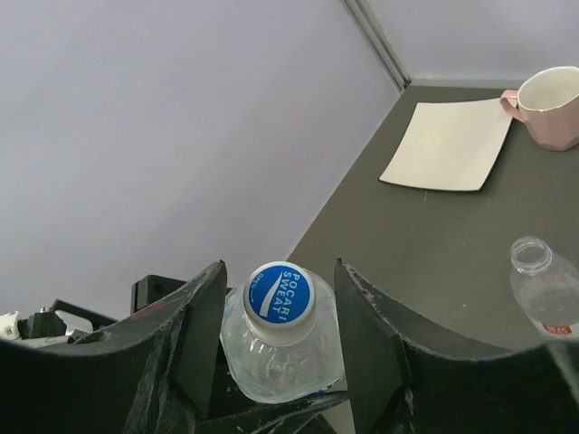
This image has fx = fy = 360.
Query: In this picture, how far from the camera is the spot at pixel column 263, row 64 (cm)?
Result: approx. 73 centimetres
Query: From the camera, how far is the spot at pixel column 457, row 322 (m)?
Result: approx. 0.54 metres
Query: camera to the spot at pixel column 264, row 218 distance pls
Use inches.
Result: approx. 33 inches
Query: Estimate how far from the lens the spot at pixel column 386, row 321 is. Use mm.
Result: approx. 85 millimetres
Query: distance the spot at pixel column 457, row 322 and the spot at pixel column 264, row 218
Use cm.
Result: approx. 47 centimetres
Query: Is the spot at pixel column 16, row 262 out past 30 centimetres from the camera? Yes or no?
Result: yes
